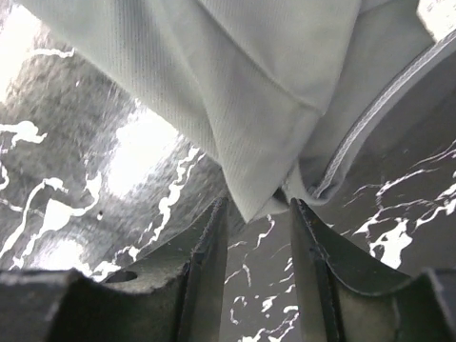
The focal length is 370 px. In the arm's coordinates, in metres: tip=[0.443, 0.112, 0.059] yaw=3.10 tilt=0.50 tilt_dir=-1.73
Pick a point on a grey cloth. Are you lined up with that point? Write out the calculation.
Grey cloth: pixel (264, 34)
Spot straight below the gripper: (256, 186)
Error right in the image ≈ 0.005 m
Error up in the image ≈ 0.063 m
Image right, in the arm's axes = (cos(yaw), sin(yaw)) = (cos(3.10), sin(3.10)) = (-0.999, 0.042)
Image up, in the arm's axes = (-sin(yaw), cos(yaw)) = (-0.042, -0.999)
Move = error right · image right + error up · image up = 0.005 · (-0.999, 0.042) + 0.063 · (-0.042, -0.999) = (-0.008, -0.063) m
Target = tip + move = (0.443, 0.112) + (-0.008, -0.063) = (0.435, 0.049) m
Length of the move = √((-0.008)² + (-0.063)²) = 0.064 m
Lined up (within 0.02 m)? 0.064 ≥ 0.02, so no
